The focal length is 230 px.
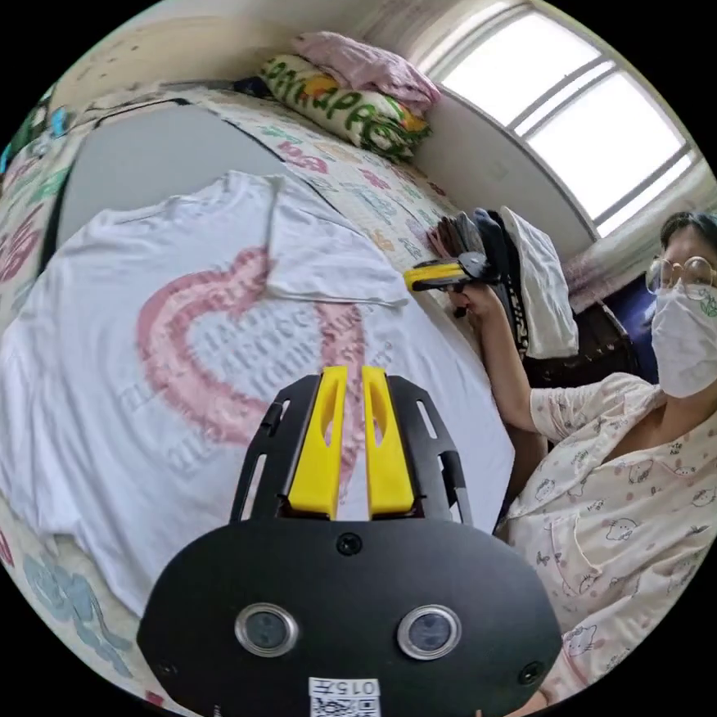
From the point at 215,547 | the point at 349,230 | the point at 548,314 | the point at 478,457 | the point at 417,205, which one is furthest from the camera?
the point at 417,205

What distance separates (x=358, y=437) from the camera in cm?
32.4

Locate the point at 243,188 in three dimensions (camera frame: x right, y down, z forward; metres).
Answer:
(-0.277, -0.416, 0.430)

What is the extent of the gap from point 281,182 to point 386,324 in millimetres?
491

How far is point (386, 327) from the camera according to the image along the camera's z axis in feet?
1.494

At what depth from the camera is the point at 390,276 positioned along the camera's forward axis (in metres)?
0.534

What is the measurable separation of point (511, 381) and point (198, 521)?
729 mm

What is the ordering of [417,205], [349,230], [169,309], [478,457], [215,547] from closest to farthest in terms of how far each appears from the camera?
[215,547] < [169,309] < [478,457] < [349,230] < [417,205]

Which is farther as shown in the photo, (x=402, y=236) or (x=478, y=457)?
(x=402, y=236)

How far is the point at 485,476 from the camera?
0.455 m

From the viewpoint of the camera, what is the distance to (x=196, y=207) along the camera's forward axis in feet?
1.142

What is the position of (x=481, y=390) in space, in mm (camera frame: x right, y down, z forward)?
(337, 84, 575)

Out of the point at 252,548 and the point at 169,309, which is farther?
the point at 169,309

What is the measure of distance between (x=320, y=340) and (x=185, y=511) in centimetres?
31.0

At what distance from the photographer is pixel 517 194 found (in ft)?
4.093

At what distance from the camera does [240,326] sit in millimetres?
315

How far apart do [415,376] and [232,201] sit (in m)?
0.552

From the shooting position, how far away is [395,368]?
42.6 cm

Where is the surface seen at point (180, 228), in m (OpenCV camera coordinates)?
(-0.333, -0.247, 0.314)

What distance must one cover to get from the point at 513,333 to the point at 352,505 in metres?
0.728

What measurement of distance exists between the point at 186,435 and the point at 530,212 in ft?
7.283

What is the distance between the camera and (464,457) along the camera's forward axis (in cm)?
43.9

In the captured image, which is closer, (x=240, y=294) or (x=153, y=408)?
(x=153, y=408)
